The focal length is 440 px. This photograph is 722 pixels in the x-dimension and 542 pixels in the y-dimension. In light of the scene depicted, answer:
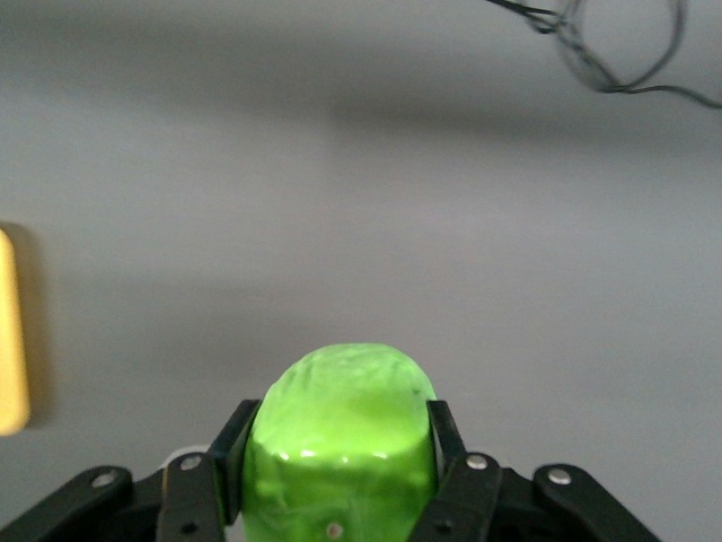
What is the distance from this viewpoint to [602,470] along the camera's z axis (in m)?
0.57

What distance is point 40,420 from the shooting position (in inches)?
21.82

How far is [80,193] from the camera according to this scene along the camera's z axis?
506 millimetres

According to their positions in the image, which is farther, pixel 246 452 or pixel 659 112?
pixel 659 112

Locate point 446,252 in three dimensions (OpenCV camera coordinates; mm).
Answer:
(98, -24, 518)

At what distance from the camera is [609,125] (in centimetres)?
49.5

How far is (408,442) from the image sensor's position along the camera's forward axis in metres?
0.12

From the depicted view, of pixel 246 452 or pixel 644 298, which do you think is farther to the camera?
pixel 644 298

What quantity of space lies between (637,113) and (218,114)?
1.567 ft

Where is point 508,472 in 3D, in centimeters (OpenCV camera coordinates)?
(4.0, 5.5, 11.9)

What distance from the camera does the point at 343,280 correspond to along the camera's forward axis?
0.52 meters

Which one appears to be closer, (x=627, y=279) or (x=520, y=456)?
(x=627, y=279)

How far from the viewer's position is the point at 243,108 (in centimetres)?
49.1

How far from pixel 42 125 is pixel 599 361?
0.72 m

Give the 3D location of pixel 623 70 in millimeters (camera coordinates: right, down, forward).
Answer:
(291, -227, 486)

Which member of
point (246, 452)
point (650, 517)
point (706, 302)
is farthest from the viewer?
point (650, 517)

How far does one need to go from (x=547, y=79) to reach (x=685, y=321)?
339 mm

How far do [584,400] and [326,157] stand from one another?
1.443 feet

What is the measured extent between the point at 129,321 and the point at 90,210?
13.9 cm

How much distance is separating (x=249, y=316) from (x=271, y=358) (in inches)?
2.31

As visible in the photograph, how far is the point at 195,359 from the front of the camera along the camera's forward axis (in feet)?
1.77

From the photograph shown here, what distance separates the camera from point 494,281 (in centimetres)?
52.4

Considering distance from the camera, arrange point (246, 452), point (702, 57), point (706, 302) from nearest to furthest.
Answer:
1. point (246, 452)
2. point (702, 57)
3. point (706, 302)
